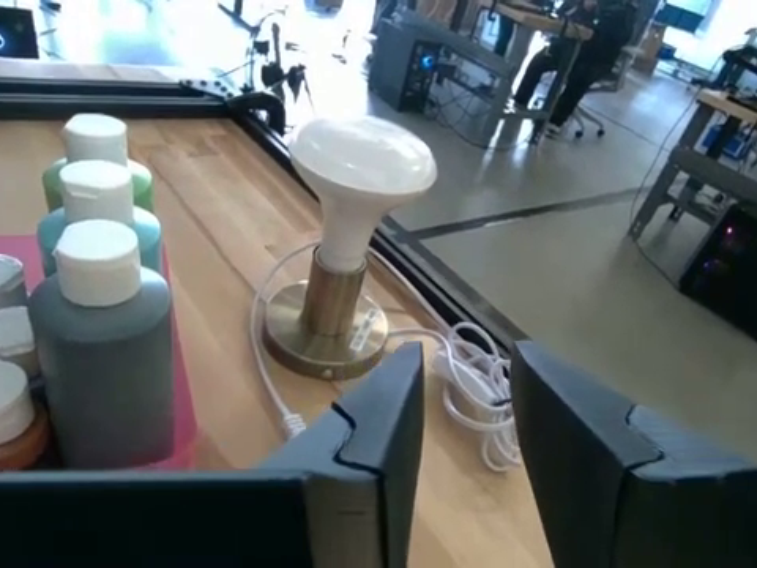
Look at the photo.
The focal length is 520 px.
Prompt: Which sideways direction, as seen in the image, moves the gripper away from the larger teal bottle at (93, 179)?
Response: Right

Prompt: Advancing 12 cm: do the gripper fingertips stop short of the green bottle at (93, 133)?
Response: Yes

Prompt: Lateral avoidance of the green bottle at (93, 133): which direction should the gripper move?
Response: Right

